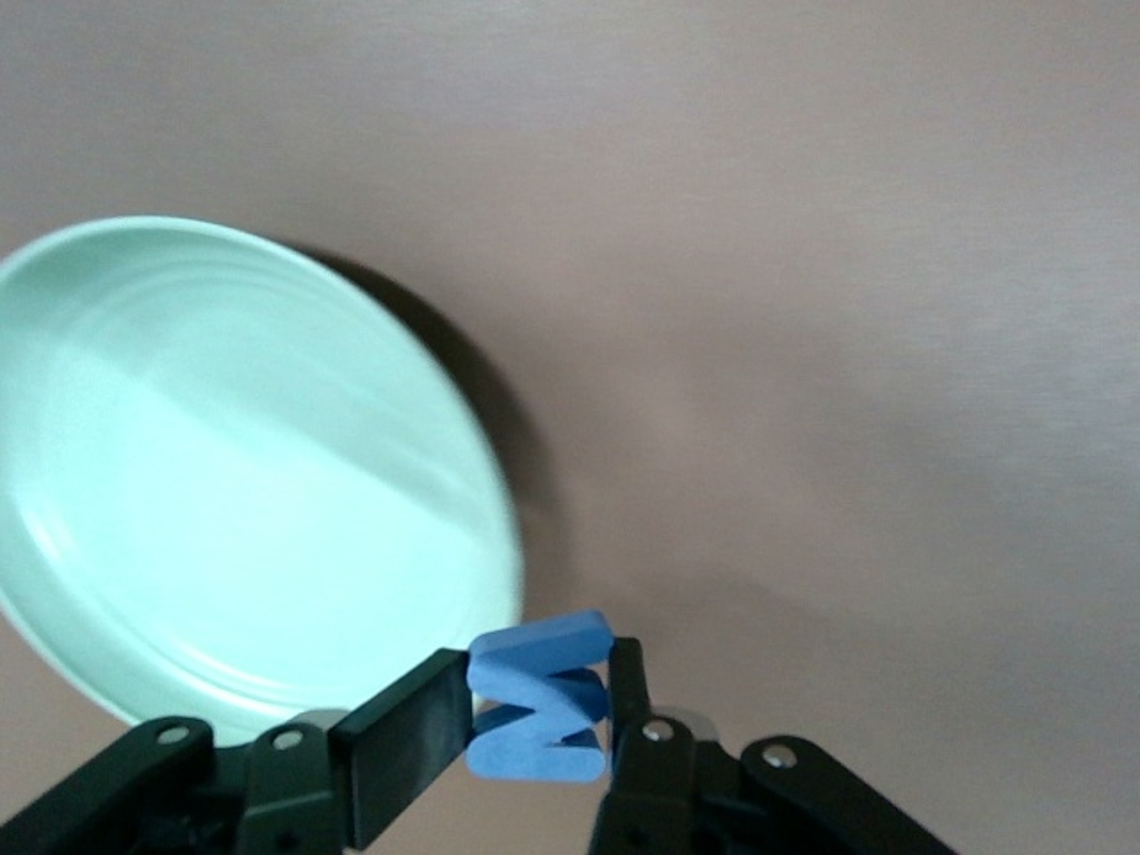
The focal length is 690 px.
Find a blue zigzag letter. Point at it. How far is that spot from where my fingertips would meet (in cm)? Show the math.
Where the fingertips would meet: at (532, 696), depth ~ 16.4 cm
Blue zigzag letter: at (537, 738), depth ~ 14.4 cm
Ahead = object depth - fingertip depth = 14.4 - 16.4 = -2.0 cm
Right of the fingertips ~ 0.2 cm
Down from the fingertips ~ 0.1 cm
Straight-line distance = sqrt(ahead**2 + right**2 + down**2) = sqrt((-2.0)**2 + 0.2**2 + 0.1**2) = 2.0 cm
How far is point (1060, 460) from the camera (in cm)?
19.5
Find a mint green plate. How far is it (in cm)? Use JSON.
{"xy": [255, 499], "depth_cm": 24.0}
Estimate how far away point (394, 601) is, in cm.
24.6
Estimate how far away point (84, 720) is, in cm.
30.2
